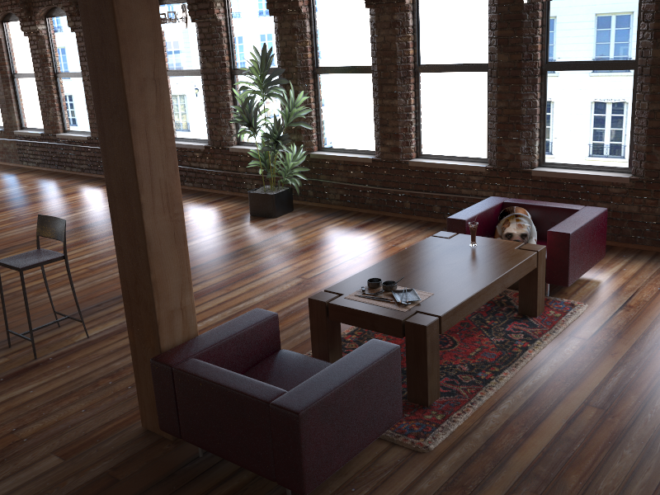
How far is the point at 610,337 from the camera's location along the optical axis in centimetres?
527

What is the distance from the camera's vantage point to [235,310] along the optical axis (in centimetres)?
616

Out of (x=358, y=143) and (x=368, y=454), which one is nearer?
(x=368, y=454)

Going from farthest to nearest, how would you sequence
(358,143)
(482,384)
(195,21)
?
(195,21) > (358,143) > (482,384)

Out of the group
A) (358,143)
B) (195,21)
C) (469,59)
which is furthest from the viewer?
(195,21)

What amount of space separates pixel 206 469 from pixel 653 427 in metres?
2.49

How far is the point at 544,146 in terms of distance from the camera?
298 inches

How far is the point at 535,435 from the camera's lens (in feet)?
13.6

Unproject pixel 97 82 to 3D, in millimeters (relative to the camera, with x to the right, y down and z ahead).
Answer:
(-1215, -866, 3771)

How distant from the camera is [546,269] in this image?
5.90m

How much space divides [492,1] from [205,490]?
5634mm

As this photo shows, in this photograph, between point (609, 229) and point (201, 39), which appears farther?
point (201, 39)

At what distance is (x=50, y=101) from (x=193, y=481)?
10510 mm

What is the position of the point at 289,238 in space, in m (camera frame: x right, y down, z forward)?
(-0.46, -0.11, 8.14)

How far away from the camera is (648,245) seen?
7.05 meters

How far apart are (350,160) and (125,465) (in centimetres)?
557

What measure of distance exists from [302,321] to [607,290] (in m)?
2.53

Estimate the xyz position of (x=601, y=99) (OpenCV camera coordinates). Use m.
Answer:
(2.60, -1.42, 7.10)

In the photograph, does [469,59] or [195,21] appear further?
[195,21]

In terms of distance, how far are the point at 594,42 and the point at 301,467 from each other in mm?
5364

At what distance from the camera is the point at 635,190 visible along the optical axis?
697 cm

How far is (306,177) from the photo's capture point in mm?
9156

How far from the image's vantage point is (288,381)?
4.14 m
